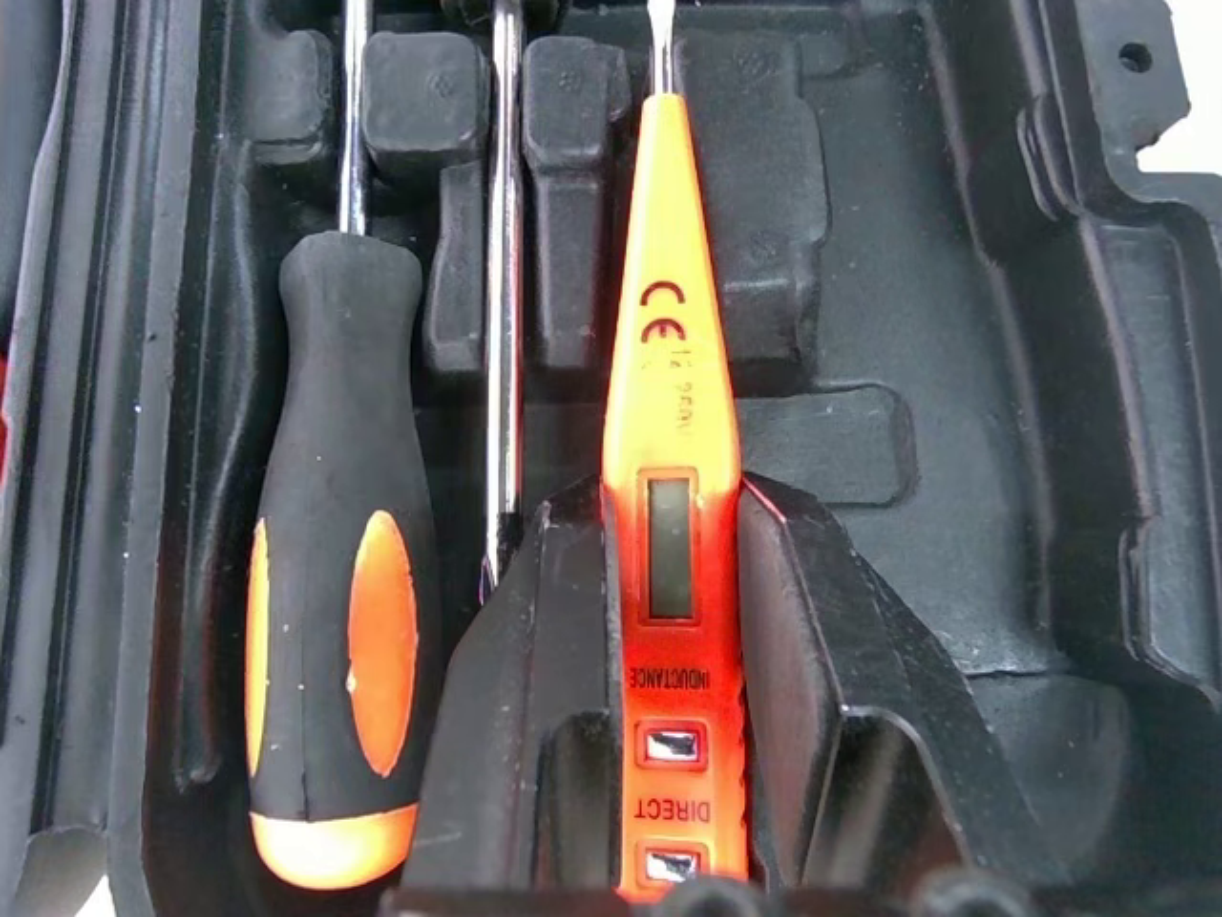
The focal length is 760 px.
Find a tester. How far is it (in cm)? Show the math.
Pixel: (659, 383)
Edges: (603, 451), (740, 449)
Size in the image = sqrt((740 - 603)^2 + (451 - 449)^2) = 137 px
True size ≈ 1.7 cm
Depth = focal length * true size / size in the image = 760 * 1.7 / 137 = 9.4 cm
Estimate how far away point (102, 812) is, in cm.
8.4
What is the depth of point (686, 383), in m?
0.093
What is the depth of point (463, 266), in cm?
10.5
